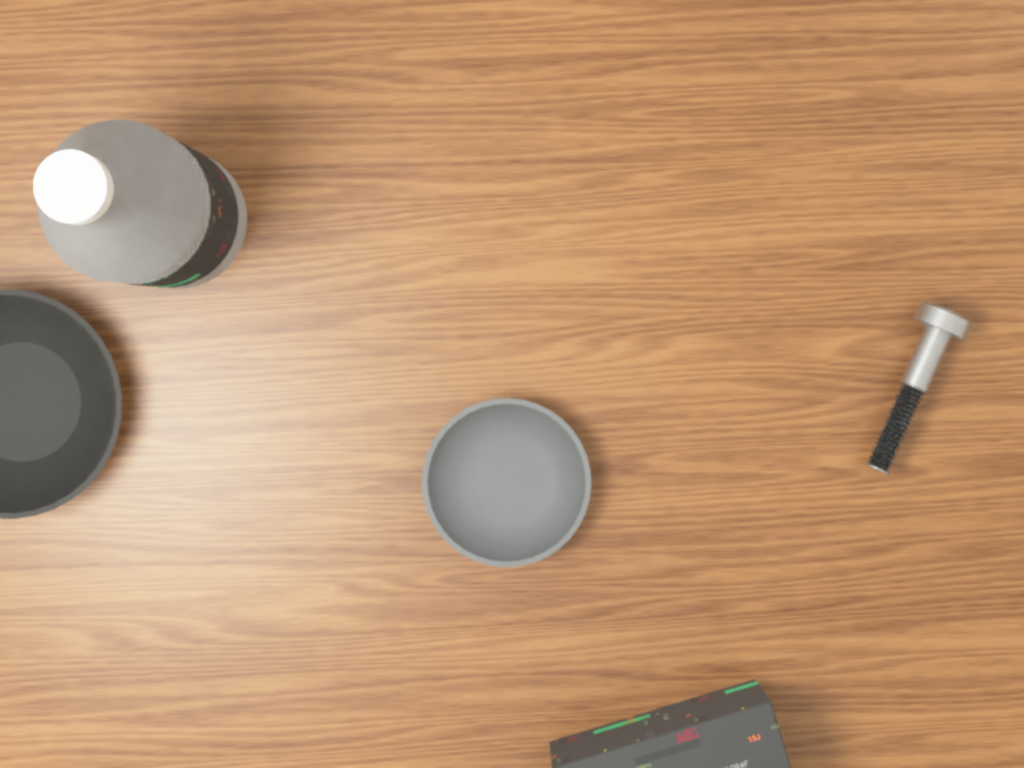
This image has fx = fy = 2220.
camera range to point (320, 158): 1.22 metres
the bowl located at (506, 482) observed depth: 1.22 metres
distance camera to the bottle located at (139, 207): 0.99 metres
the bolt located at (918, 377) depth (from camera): 1.20 metres
